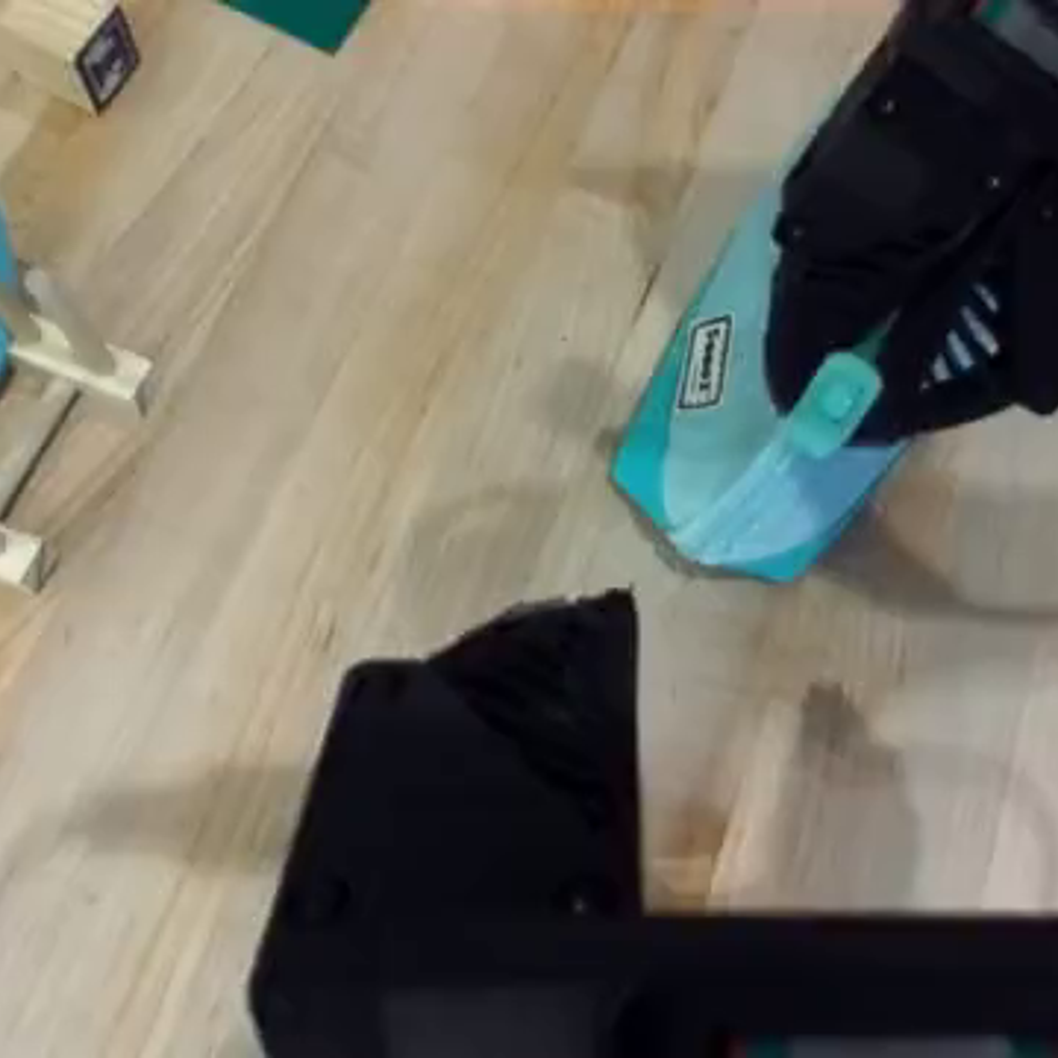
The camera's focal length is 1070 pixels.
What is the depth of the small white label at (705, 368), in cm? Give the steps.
Actual span ~ 3.2 cm
Endpoints: (698, 407), (715, 317)
Span in the image = sqrt((715 - 698)**2 + (407 - 317)**2) = 92 px
Distance from the camera = focal length * actual span / span in the image = 1070 * 3.2 / 92 = 37.2 cm
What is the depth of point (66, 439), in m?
0.356
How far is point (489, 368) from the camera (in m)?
0.390
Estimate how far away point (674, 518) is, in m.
0.349
